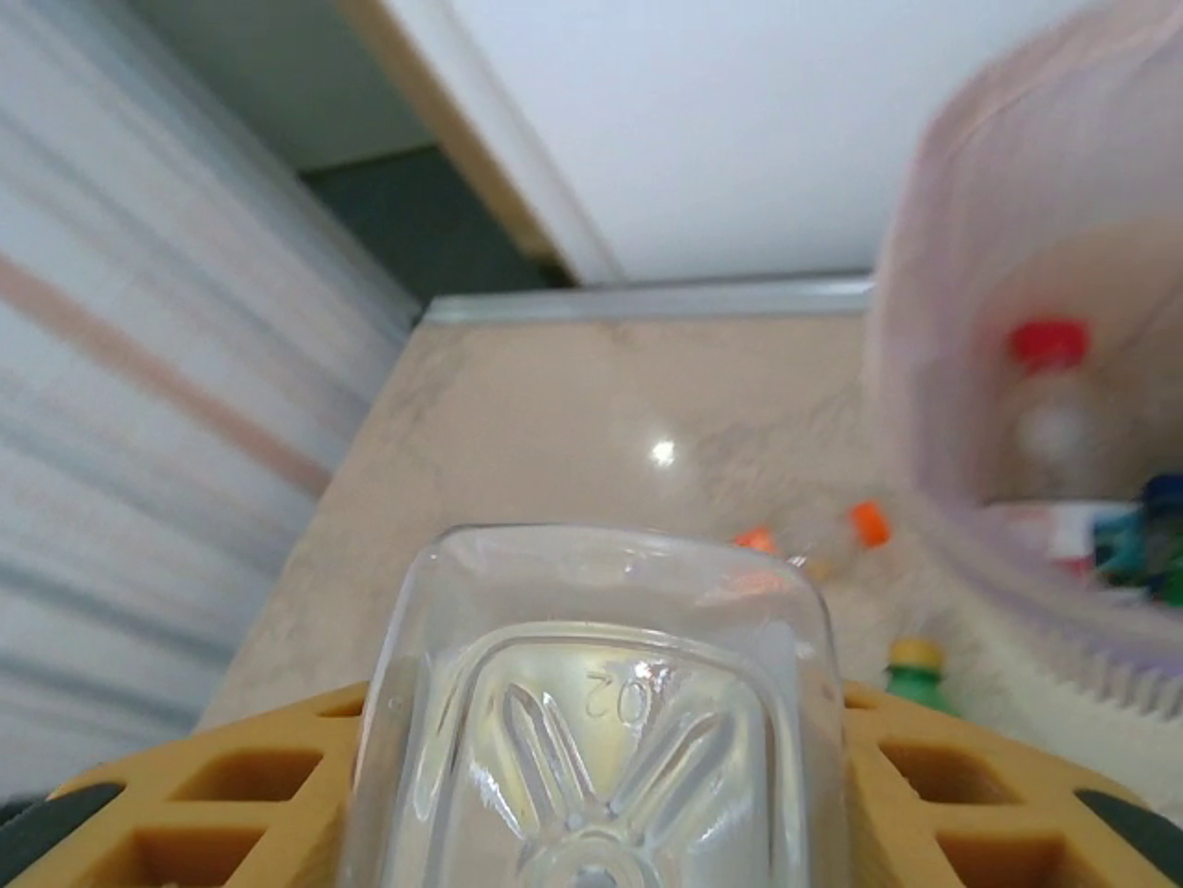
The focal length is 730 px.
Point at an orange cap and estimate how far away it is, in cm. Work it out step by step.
Position in the image: (873, 528)
Endpoints: (861, 504), (881, 544)
Span in pixels = √((881 − 861)² + (544 − 504)²) = 45 px
Physical span ≈ 2.8 cm
Depth = focal length × physical span ÷ span in pixels = 730 × 2.8 ÷ 45 = 45.4 cm
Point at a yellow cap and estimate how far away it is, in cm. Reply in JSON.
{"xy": [910, 652], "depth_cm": 42.1}
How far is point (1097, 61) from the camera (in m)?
0.28
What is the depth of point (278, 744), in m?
0.07
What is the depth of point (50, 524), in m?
0.69
